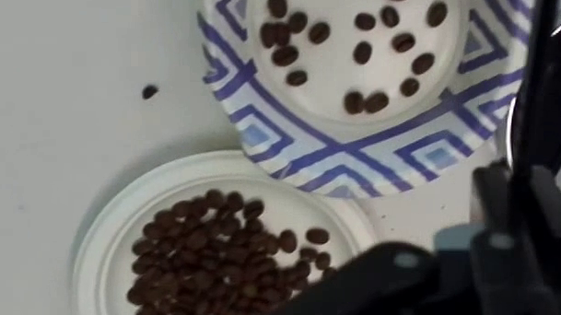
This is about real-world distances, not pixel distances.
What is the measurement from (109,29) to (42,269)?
0.404ft

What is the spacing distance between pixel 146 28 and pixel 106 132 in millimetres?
53

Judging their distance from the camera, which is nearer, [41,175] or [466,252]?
[466,252]

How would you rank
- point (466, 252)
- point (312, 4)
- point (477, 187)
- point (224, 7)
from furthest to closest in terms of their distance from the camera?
1. point (312, 4)
2. point (224, 7)
3. point (477, 187)
4. point (466, 252)

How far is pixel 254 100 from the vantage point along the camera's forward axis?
1.003ft

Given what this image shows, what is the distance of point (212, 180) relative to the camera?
32.8 cm

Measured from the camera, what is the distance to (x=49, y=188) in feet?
1.111

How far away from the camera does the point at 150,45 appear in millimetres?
318

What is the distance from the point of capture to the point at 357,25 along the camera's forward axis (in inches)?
12.36

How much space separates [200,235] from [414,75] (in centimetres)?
13.1

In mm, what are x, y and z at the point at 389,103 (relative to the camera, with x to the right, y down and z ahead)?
(53, -26, 327)

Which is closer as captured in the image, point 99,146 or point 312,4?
point 312,4

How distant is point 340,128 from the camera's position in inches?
12.88

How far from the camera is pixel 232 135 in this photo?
1.091 ft

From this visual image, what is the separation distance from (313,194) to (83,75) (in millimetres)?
118

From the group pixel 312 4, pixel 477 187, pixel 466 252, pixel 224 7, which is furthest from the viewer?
pixel 312 4

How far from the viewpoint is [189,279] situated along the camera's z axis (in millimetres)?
349

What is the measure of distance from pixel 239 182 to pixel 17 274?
0.380 ft

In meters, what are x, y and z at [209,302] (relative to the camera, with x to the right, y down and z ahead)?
(-0.035, 0.073, 0.353)

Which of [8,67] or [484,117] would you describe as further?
[8,67]

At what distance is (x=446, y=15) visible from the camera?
313 mm

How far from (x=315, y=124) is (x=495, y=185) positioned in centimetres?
17.6

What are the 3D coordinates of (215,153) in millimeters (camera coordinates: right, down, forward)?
(-29, -2, 321)
